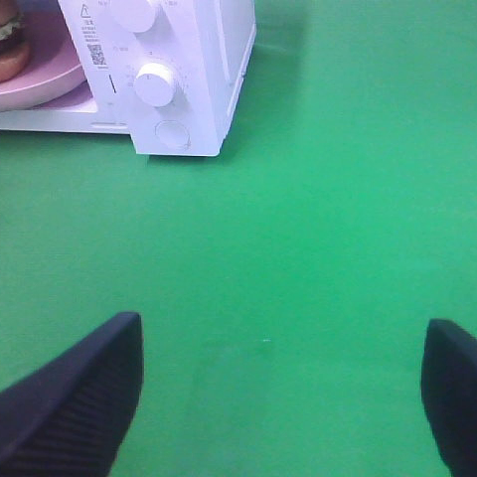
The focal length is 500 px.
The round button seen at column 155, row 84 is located 15.1 inches from the end effector's fingertips.
